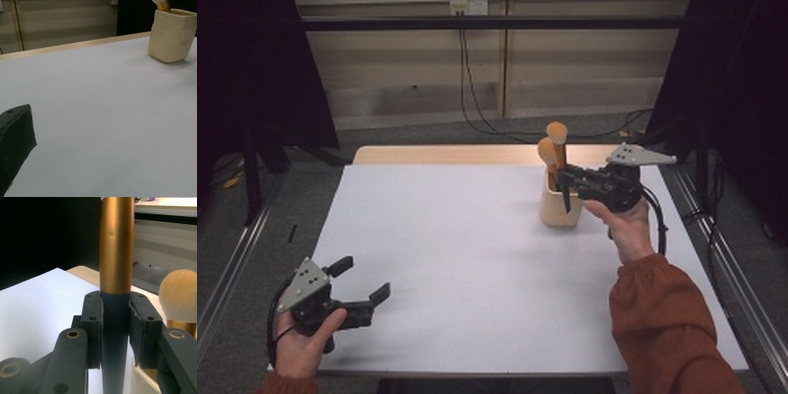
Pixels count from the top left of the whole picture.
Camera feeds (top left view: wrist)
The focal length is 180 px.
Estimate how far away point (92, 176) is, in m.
0.181
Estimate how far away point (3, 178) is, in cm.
6.8
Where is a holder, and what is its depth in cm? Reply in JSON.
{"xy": [173, 35], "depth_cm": 38.7}
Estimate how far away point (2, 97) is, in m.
0.282
